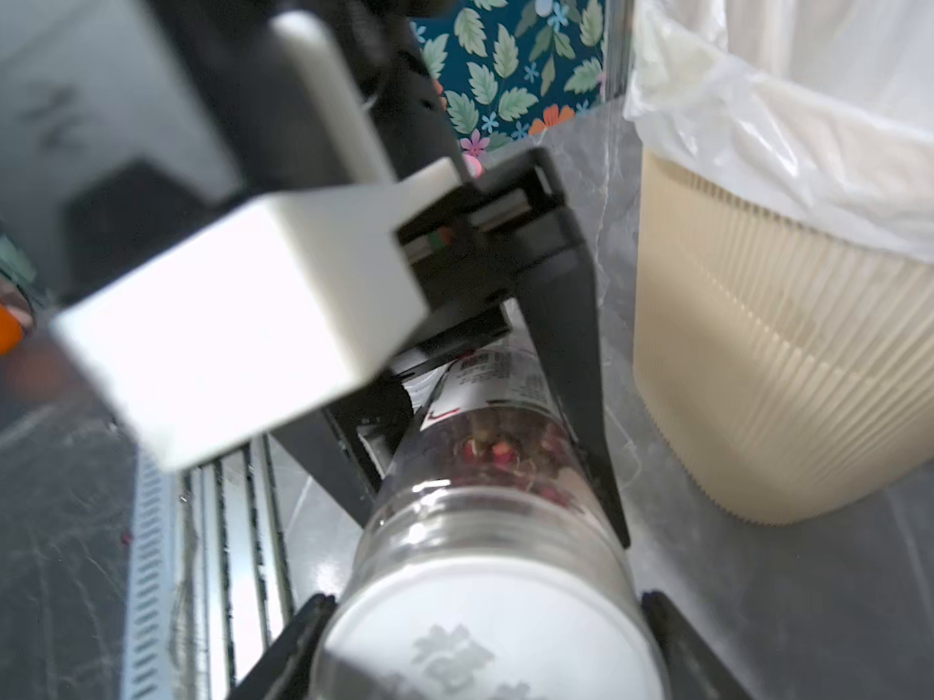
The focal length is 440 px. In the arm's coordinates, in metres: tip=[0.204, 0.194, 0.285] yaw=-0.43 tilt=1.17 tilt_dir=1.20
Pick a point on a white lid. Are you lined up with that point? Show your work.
White lid: pixel (515, 671)
Going straight down, the gripper lands at: (474, 619)
Gap right in the image ≈ 0.009 m
Gap up in the image ≈ -0.011 m
Image right, in the arm's axes = (cos(yaw), sin(yaw)) = (cos(-0.43), sin(-0.43)) = (0.909, -0.417)
Image up, in the arm's axes = (-sin(yaw), cos(yaw)) = (0.417, 0.909)
Move = gap right · image right + gap up · image up = 0.009 · (0.909, -0.417) + (-0.011) · (0.417, 0.909) = (0.004, -0.014) m
New position = tip + move = (0.204, 0.194) + (0.004, -0.014) = (0.208, 0.180) m
Length of the move = √(0.004² + (-0.014)²) = 0.015 m
Lined up (within 0.02 m)? 0.015 < 0.02, so yes
